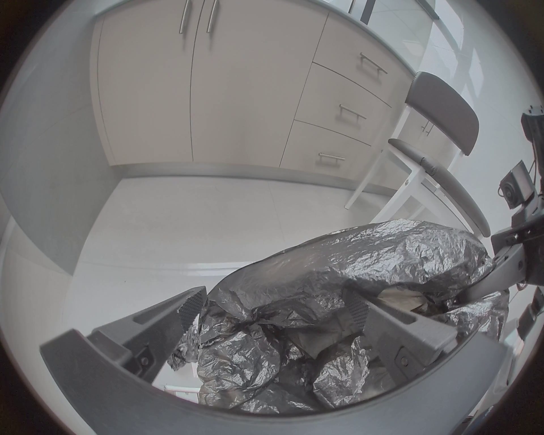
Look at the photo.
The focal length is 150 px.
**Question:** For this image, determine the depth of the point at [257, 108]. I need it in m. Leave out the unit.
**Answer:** 0.440

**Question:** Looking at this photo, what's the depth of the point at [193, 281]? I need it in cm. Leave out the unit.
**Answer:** 36.2

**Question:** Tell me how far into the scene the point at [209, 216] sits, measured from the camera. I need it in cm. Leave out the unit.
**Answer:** 52.1

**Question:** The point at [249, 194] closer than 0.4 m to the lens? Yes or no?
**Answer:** no

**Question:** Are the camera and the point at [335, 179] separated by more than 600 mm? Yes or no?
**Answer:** yes

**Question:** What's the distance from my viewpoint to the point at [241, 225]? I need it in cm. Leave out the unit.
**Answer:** 53.3

